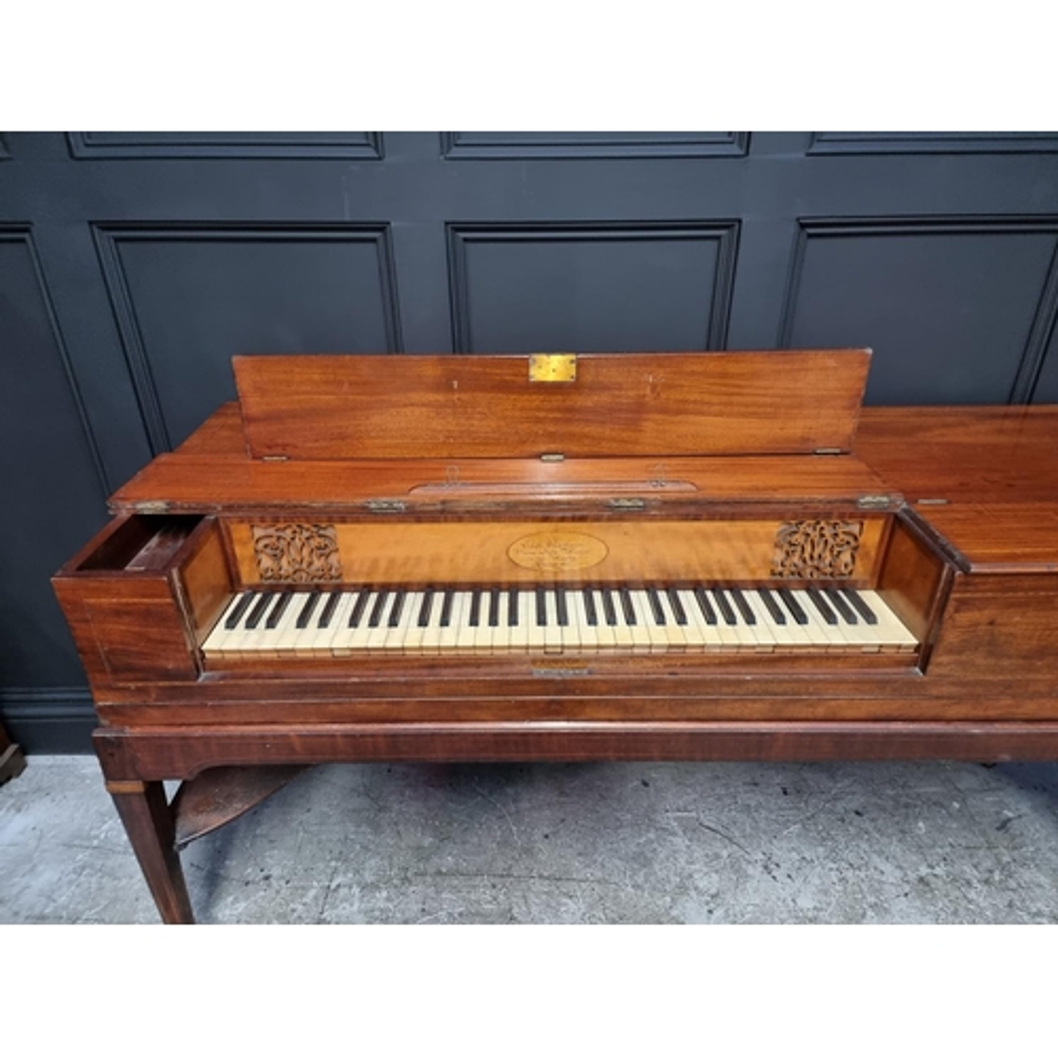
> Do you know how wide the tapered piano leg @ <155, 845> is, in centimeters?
approx. 6.6 centimeters
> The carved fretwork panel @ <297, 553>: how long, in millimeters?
approx. 127 millimeters
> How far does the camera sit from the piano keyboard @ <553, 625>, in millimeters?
approx. 1078 millimeters
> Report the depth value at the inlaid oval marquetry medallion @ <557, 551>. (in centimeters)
approx. 111.8 centimeters
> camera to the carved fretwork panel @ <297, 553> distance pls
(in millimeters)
approx. 1117 millimeters
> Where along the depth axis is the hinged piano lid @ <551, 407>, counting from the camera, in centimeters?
approx. 113.1 centimeters
